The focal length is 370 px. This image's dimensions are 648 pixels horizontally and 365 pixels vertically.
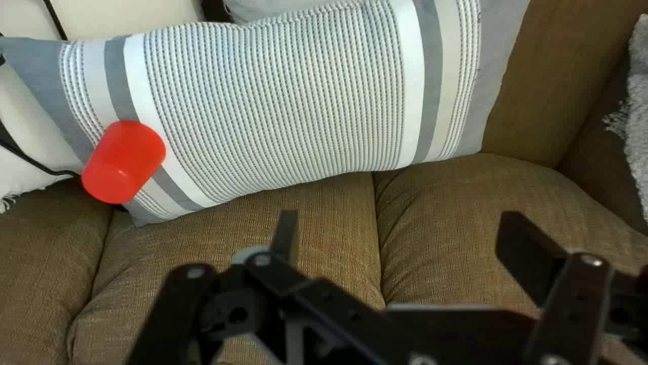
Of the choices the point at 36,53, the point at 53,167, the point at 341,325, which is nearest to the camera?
the point at 341,325

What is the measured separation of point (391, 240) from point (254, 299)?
2.211ft

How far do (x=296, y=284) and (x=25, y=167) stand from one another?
63.0 cm

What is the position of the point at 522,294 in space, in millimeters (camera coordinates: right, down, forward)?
(359, 203, 682)

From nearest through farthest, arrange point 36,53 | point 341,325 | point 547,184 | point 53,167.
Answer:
1. point 341,325
2. point 36,53
3. point 53,167
4. point 547,184

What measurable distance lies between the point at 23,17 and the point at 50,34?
3.0 cm

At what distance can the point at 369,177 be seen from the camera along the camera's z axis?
2.704 feet

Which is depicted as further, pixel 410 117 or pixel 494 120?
pixel 494 120

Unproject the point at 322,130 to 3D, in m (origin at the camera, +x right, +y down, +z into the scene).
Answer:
(-0.006, -0.073, 0.501)

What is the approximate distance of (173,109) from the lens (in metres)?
0.454

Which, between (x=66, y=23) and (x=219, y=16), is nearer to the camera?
(x=66, y=23)

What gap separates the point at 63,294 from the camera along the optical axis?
2.020 feet

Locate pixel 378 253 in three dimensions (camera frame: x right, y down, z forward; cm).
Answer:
(10.4, 14.0, 74.9)

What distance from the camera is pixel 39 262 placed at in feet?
1.989

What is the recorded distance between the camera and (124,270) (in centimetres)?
62.3

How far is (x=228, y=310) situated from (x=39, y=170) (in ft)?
2.003

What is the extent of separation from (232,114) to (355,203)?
344 millimetres

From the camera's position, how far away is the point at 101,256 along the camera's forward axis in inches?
26.60

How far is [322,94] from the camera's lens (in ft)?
1.525

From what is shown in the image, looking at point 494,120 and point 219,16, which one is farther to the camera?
point 494,120

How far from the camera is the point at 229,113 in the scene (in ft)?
1.524

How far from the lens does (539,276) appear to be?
129mm

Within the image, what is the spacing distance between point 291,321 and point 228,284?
0.088 ft
